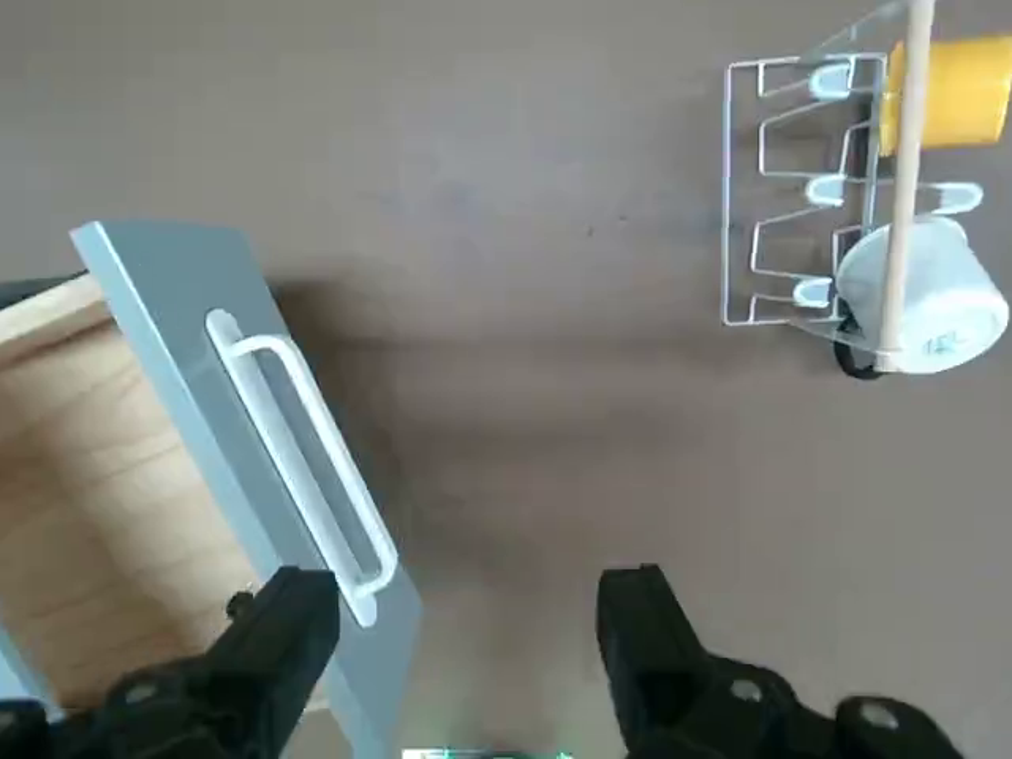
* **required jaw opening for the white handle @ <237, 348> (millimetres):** 39
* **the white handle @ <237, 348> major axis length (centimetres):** 17
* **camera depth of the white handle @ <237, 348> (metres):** 0.33
